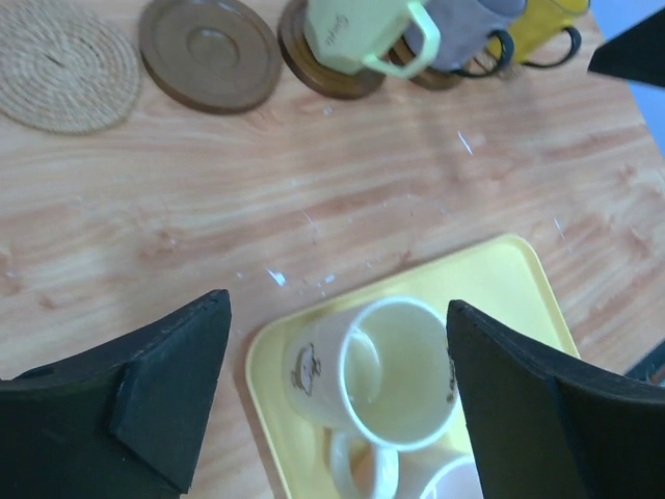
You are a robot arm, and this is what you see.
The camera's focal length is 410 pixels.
**What's the distance to the spot at x=352, y=38 from the camera position, in millimetres? Just the number.**
313

**Give me the depth of the spot at x=511, y=173. Answer in millimetres. Just the number.**
443

**what is distance of the spot at x=581, y=163 to the camera
Answer in millimetres. Just the number.**
502

**Is the spot at x=506, y=217 more distant from the camera than 550 millimetres?**
no

**depth of the spot at x=89, y=205
Answer in millimetres. Just the number.**
263

**What's the depth to the spot at x=144, y=153, in millimetres? Just the number.**
286

